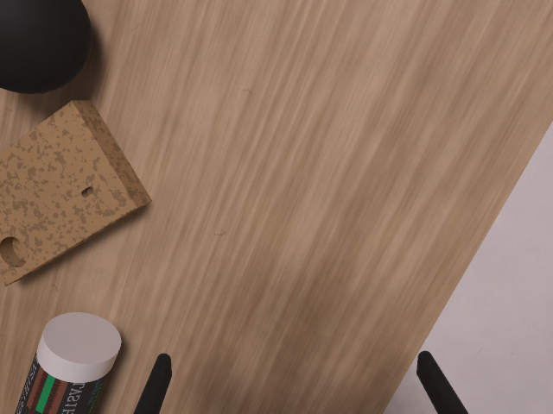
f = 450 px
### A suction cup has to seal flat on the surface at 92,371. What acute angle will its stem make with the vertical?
approximately 54°

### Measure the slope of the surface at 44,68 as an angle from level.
approximately 64°

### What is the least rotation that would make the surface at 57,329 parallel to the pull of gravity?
approximately 0°

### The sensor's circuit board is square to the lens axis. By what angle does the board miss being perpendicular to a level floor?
approximately 72°

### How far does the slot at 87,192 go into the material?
approximately 0.6 centimetres

